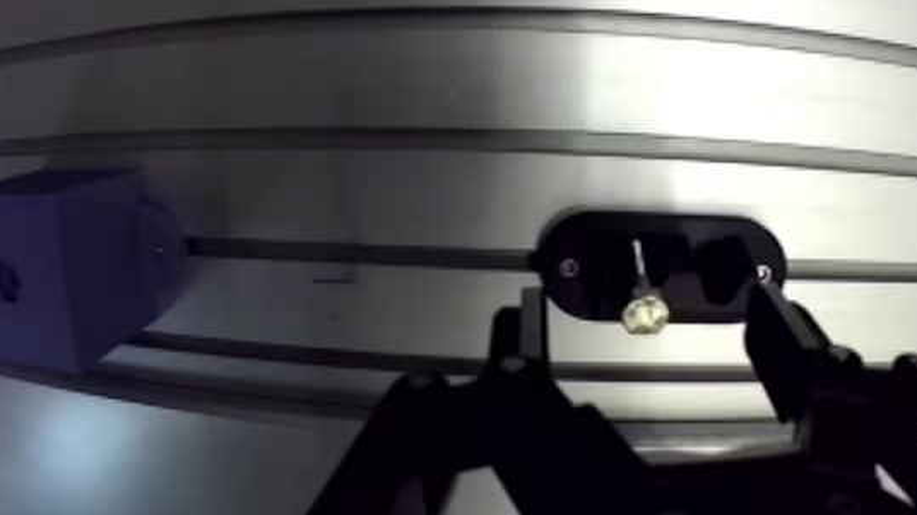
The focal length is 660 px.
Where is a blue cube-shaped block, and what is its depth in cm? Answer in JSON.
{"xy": [64, 266], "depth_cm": 21.1}
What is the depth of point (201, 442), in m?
0.29
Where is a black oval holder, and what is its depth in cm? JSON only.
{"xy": [584, 266], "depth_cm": 26.3}
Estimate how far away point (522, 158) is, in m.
0.26
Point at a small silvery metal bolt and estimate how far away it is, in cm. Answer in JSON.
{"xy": [640, 295], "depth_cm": 22.9}
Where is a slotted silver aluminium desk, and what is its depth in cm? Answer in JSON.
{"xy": [496, 67], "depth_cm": 25.6}
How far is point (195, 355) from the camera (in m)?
0.29
